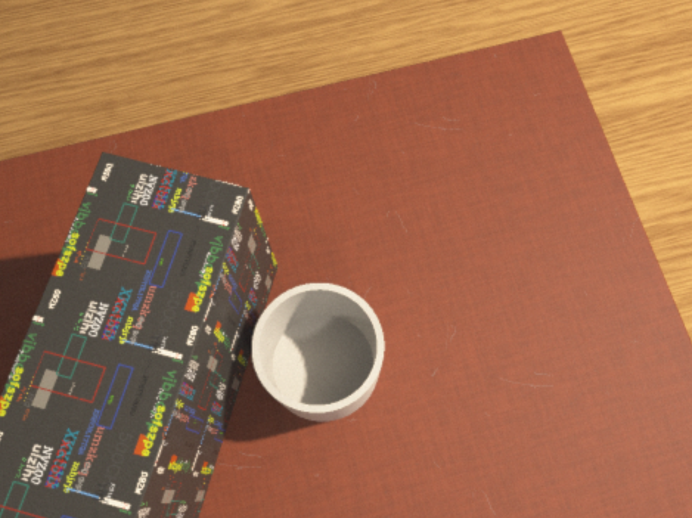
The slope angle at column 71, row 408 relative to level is 0 deg.
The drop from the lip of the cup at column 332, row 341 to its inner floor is 6.3 cm.
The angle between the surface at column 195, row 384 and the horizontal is 90 deg.
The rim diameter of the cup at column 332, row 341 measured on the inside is 7.9 cm.
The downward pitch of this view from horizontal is 70 deg.
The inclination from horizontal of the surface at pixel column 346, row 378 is 0 deg.
